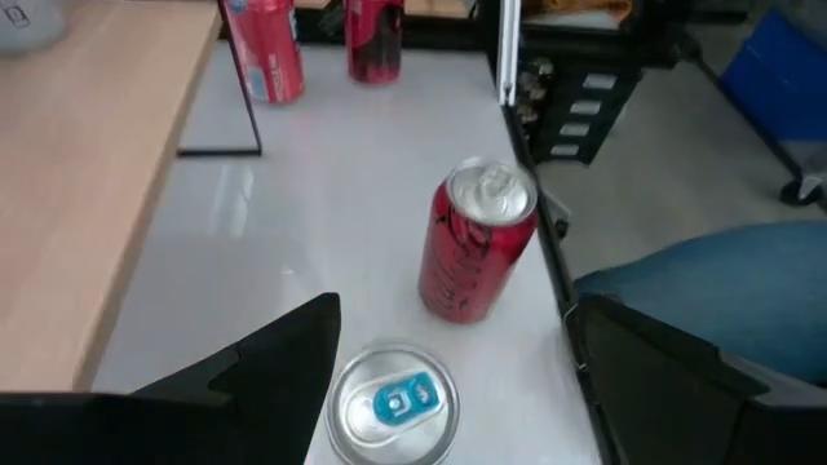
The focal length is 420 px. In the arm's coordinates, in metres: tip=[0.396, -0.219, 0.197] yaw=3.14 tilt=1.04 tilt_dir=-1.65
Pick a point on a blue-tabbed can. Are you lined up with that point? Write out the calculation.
Blue-tabbed can: at (392, 401)
Spot straight below the gripper: (424, 392)
Offset right in the image ≈ -0.012 m
Offset up in the image ≈ -0.003 m
Image right, in the arm's axes = (cos(yaw), sin(yaw)) = (cos(3.14), sin(3.14)) = (-1.000, 0.002)
Image up, in the arm's axes = (-sin(yaw), cos(yaw)) = (-0.002, -1.000)
Move = offset right × image right + offset up × image up = -0.012 × (-1.000, 0.002) + (-0.003) × (-0.002, -1.000) = (0.012, 0.003) m
Target = tip + move = (0.396, -0.219) + (0.012, 0.003) = (0.408, -0.216) m
Distance to move = √(0.012² + 0.003²) = 0.012 m
Lined up (within 0.02 m)? 0.012 < 0.02, so yes
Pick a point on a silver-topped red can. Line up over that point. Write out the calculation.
Silver-topped red can: at (474, 256)
Spot straight below the gripper: (424, 392)
Offset right in the image ≈ 0.036 m
Offset up in the image ≈ 0.093 m
Image right, in the arm's axes = (cos(yaw), sin(yaw)) = (cos(3.14), sin(3.14)) = (-1.000, 0.002)
Image up, in the arm's axes = (-sin(yaw), cos(yaw)) = (-0.002, -1.000)
Move = offset right × image right + offset up × image up = 0.036 × (-1.000, 0.002) + 0.093 × (-0.002, -1.000) = (-0.036, -0.093) m
Target = tip + move = (0.396, -0.219) + (-0.036, -0.093) = (0.360, -0.312) m
Distance to move = √((-0.036)² + (-0.093)²) = 0.100 m
Lined up already (within 0.02 m)? 0.100 ≥ 0.02, so no
